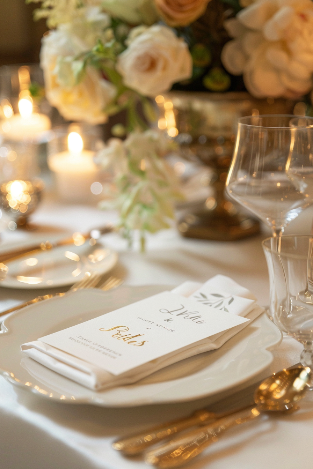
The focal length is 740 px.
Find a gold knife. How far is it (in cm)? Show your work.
Position in the image: (188, 421)
Opposite edges: (116, 449), (299, 363)
Size in the image = √((299 - 116)² + (449 - 363)²) = 202 px
Actual size ≈ 14.9 cm
Distance = focal length × actual size / size in the image = 740 × 14.9 / 202 = 54.6 cm
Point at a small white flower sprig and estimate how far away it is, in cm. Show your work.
Position in the image: (140, 182)
Opposite edges: (133, 133), (143, 251)
Size in the image = √((143 - 133)² + (251 - 133)²) = 118 px
Actual size ≈ 14.3 cm
Distance = focal length × actual size / size in the image = 740 × 14.3 / 118 = 89.7 cm
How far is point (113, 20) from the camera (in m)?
0.89
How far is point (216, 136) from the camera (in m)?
0.93
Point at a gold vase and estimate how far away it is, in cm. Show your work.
Position in the image: (215, 150)
Opposite edges: (212, 92), (217, 239)
Size in the image = √((217 - 212)² + (239 - 92)²) = 147 px
Actual size ≈ 18.6 cm
Distance = focal length × actual size / size in the image = 740 × 18.6 / 147 = 93.6 cm
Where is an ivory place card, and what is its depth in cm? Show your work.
Position in the image: (143, 332)
Opposite edges: (38, 339), (247, 319)
Size in the image = √((247 - 38)² + (339 - 319)²) = 210 px
Actual size ≈ 17.4 cm
Distance = focal length × actual size / size in the image = 740 × 17.4 / 210 = 61.3 cm
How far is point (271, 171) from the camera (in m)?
0.71
